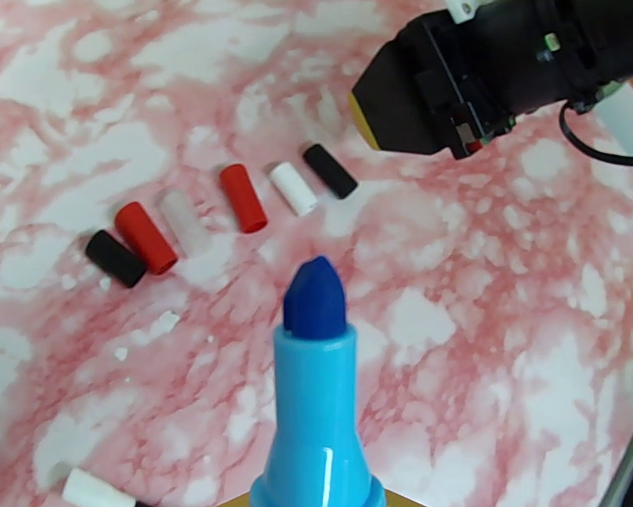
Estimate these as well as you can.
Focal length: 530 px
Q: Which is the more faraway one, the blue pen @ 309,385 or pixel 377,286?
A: Pixel 377,286.
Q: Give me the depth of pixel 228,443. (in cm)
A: 24.1 cm.
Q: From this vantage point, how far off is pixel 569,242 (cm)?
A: 41.3 cm.
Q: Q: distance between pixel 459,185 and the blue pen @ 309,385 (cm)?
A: 35.9 cm.
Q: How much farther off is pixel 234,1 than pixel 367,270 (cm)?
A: 6.5 cm.
